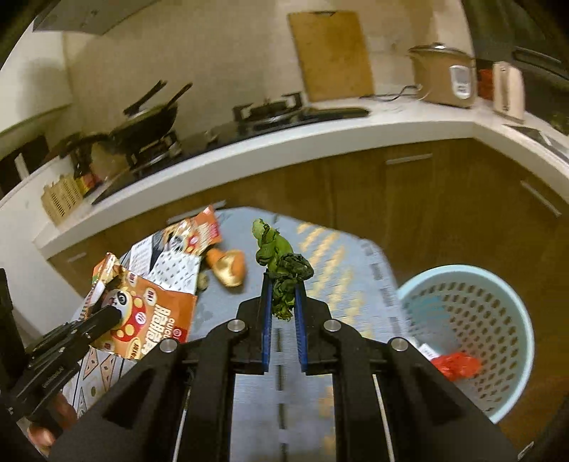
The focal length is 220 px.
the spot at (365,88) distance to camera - 78 cm
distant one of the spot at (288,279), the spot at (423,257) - the spot at (423,257)
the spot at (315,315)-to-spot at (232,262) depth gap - 18 cm
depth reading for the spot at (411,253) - 64 cm
